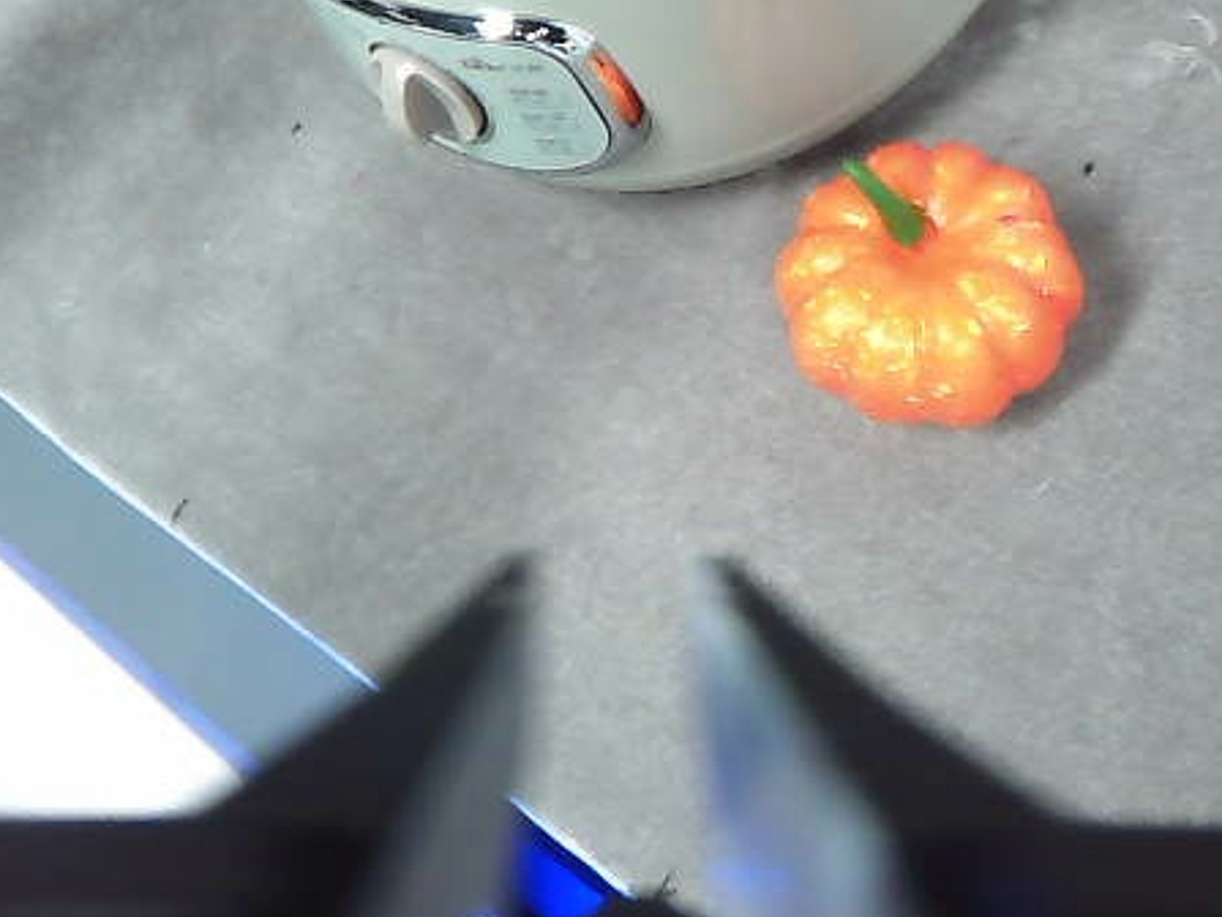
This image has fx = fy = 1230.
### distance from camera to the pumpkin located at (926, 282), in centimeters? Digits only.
32.9

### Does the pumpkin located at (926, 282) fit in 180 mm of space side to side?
Yes.

